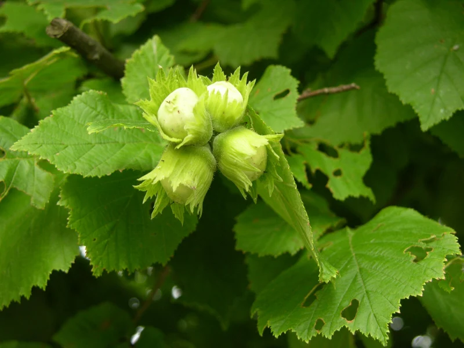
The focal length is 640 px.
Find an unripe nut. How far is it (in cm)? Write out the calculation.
Position in the image: (177, 112)
Edges: (168, 135), (187, 87)
Size in pixels = √((187 - 168)² + (135 - 87)²) = 52 px
Actual size ≈ 1.6 cm
Depth = focal length × actual size / size in pixels = 640 × 1.6 / 52 = 19.7 cm
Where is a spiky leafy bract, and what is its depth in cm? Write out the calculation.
Position in the image: (199, 111)
Edges: (157, 73), (204, 144)
Size in pixels = √((204 - 157)² + (144 - 73)²) = 85 px
Actual size ≈ 2.8 cm
Depth = focal length × actual size / size in pixels = 640 × 2.8 / 85 = 21.1 cm
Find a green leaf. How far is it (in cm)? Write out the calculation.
Position in the image: (290, 200)
Edges: (248, 109), (325, 280)
Size in pixels = √((325 - 248)² + (280 - 109)²) = 188 px
Actual size ≈ 6.3 cm
Depth = focal length × actual size / size in pixels = 640 × 6.3 / 188 = 21.4 cm
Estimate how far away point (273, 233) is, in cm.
28.1
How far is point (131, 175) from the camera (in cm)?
26.1
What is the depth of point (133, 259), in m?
0.254
